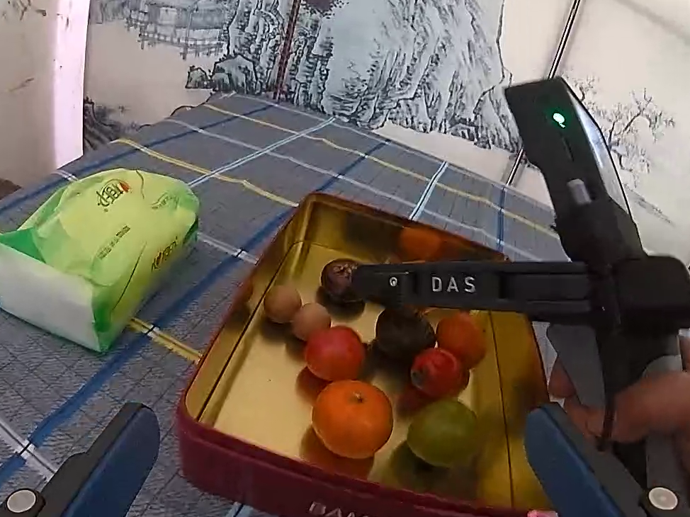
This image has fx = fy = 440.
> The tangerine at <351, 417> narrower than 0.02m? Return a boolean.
false
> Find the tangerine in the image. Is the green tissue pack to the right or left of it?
left
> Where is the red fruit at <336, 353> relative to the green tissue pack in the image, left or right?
right
